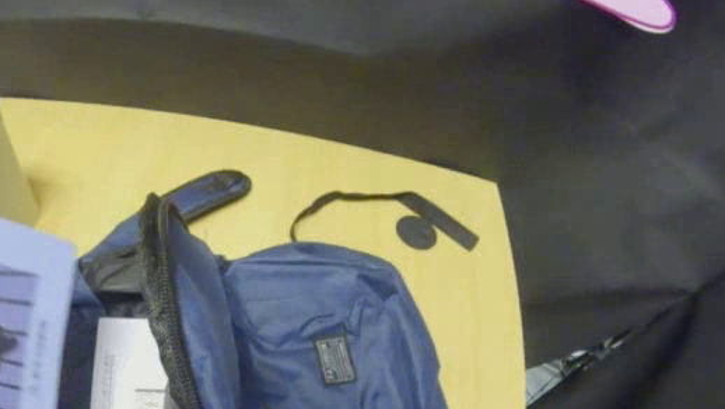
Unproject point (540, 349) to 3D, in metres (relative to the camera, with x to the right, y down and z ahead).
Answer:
(0.415, 0.326, 0.936)

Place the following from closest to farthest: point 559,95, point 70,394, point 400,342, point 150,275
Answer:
point 150,275
point 70,394
point 400,342
point 559,95

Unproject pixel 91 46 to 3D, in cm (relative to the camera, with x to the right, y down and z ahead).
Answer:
(-36.2, -28.8, 56.3)

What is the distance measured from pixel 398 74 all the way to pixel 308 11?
14.0cm

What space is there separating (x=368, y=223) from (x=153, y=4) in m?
0.42

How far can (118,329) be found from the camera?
1.139ft

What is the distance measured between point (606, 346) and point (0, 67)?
4.451 feet

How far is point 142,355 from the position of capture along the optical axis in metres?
0.34

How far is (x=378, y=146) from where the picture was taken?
695 mm

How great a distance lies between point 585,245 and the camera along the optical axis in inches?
28.53

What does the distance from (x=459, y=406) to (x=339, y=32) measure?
0.50m

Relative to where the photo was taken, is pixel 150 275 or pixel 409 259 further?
pixel 409 259

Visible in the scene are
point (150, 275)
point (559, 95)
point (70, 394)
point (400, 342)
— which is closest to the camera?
point (150, 275)

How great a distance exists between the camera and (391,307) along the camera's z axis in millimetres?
447

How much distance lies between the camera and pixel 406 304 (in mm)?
458

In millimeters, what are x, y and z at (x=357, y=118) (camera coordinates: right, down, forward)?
(-2, -139, 653)

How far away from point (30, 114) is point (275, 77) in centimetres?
43.8

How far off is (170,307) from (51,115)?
713 mm

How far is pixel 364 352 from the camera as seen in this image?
40.9 centimetres

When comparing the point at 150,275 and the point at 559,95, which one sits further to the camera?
the point at 559,95

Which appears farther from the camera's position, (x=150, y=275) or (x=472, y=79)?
(x=472, y=79)

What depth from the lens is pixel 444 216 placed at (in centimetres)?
64.6

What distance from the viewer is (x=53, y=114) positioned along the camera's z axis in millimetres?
648
